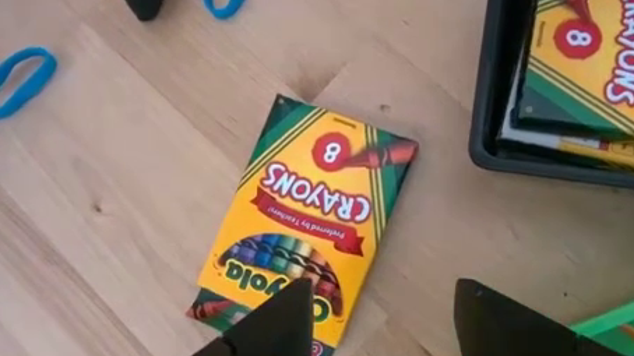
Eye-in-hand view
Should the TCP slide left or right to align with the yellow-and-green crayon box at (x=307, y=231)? Left.
